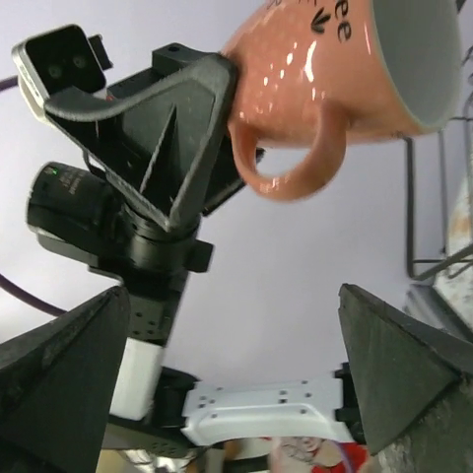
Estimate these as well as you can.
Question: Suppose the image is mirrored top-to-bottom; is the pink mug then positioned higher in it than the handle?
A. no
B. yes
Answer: A

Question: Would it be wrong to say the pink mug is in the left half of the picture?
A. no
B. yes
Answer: B

